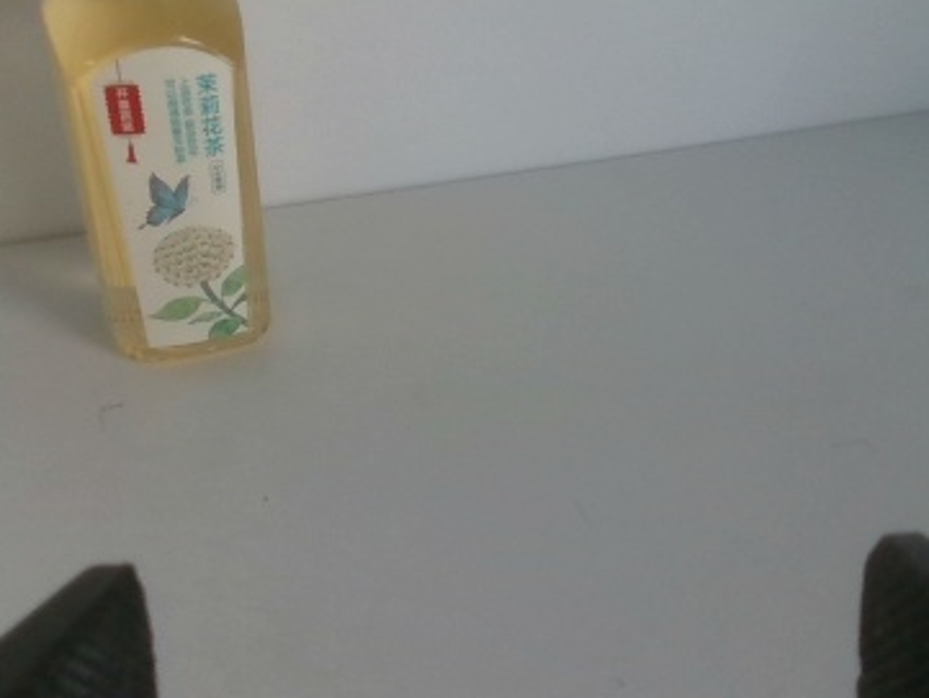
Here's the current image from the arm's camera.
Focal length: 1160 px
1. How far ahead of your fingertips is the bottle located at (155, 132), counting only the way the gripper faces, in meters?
~0.285 m
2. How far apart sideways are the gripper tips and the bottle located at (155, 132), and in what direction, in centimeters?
11.0 cm left
